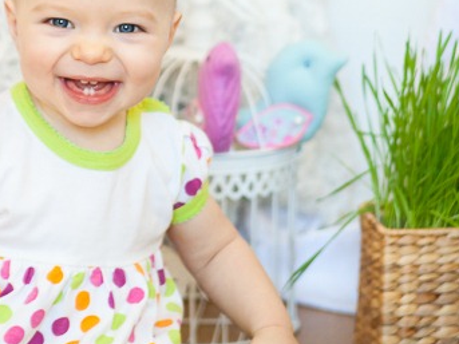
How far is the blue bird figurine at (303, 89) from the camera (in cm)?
160.2
